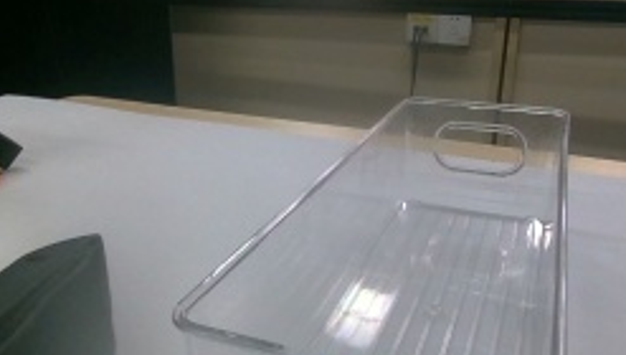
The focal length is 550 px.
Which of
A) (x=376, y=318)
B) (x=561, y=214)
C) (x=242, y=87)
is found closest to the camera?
(x=561, y=214)

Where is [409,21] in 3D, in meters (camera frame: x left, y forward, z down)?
(-0.263, 1.519, -0.421)

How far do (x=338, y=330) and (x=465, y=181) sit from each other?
16.5 centimetres

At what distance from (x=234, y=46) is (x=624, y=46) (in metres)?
1.11

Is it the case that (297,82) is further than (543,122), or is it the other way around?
(297,82)

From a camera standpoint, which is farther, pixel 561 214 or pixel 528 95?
pixel 528 95

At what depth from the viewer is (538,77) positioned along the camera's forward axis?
57.99 inches

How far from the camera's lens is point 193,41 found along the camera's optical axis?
182.8 centimetres

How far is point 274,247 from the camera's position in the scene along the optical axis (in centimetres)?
19.6

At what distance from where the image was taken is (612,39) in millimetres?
1378

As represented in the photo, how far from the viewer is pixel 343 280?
0.28 m

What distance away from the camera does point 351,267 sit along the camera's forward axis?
0.29 metres

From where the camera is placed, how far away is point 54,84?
5.418ft

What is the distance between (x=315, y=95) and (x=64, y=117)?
1167mm

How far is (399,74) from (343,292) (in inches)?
54.41

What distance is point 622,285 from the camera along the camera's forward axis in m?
0.28

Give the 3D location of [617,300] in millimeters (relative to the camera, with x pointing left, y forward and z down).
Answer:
(-154, 269, 62)
